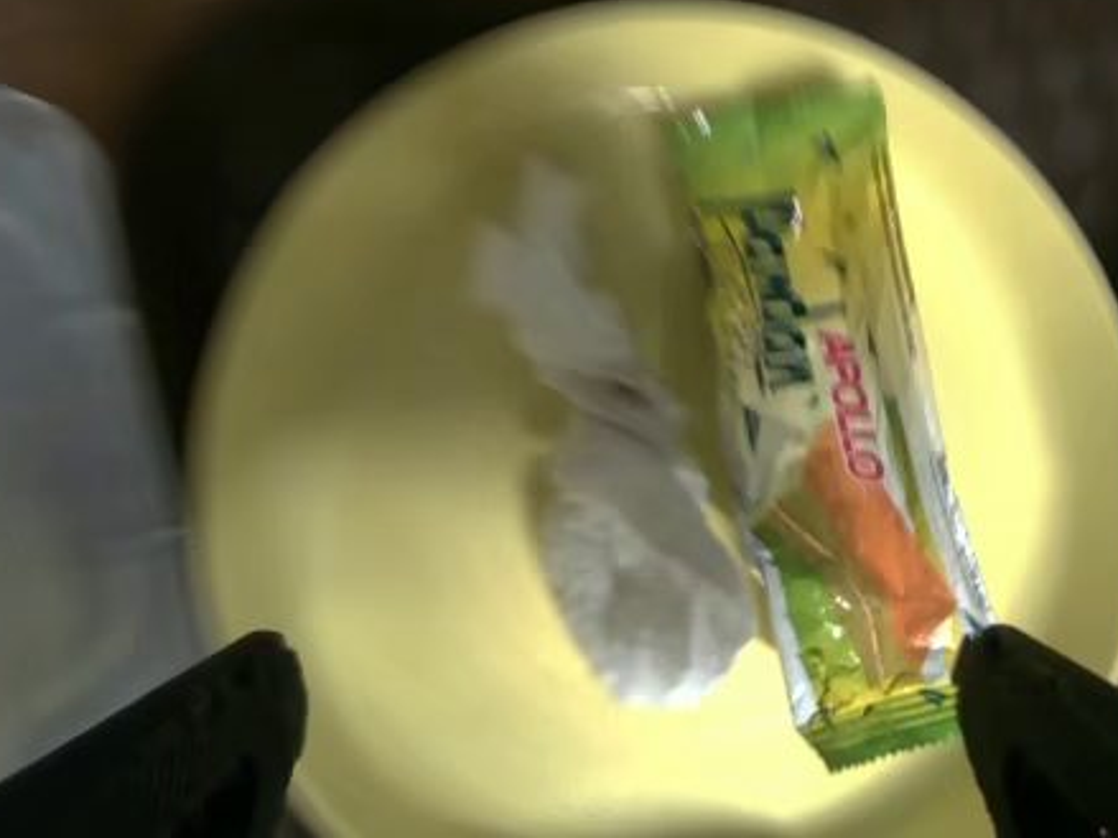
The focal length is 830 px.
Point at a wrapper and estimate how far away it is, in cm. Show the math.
Pixel: (864, 556)
Opposite edges: (766, 94), (904, 747)
Size in pixels = sqrt((904 - 766)^2 + (747 - 94)^2) = 667 px
Physical size: about 13.6 cm
Distance from the camera = focal length * physical size / size in pixels = 830 * 13.6 / 667 = 16.9 cm
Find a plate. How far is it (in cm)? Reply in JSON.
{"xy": [378, 421], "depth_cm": 17.0}
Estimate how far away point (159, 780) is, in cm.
7.0
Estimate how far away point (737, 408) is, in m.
0.173
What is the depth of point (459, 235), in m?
0.176
